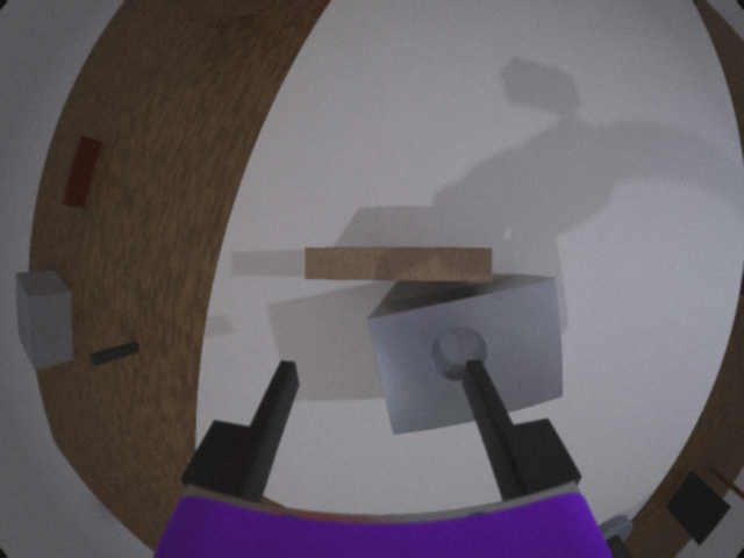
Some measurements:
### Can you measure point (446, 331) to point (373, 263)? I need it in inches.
2 in

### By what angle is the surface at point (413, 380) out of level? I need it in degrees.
0 deg

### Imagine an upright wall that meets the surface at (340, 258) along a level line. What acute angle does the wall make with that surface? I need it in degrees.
90 deg

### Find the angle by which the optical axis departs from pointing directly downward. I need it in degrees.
9 deg

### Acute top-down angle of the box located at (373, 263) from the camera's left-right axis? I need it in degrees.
0 deg

